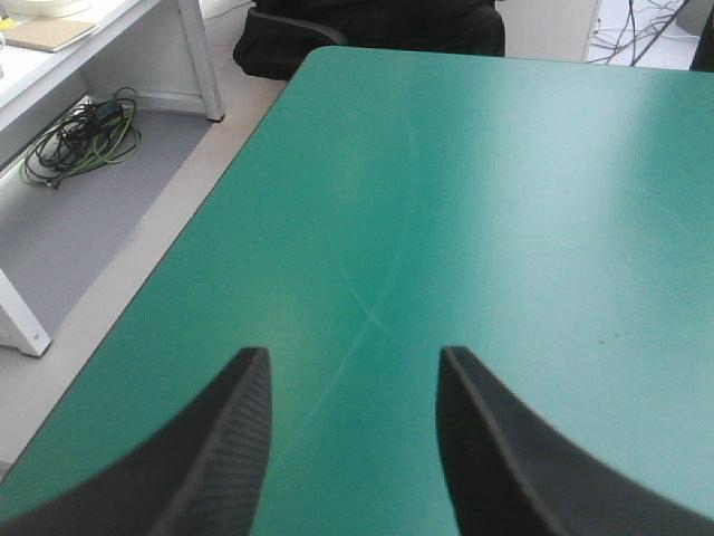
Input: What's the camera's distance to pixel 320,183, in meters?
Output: Around 0.526 meters.
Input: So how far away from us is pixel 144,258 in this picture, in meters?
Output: Around 1.566 meters.
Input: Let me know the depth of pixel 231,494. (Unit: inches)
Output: Around 3.4 inches.
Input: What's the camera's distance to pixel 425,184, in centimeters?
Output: Around 51.9 centimeters.
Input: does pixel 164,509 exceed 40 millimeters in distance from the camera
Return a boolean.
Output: True
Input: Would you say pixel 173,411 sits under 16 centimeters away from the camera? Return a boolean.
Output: False
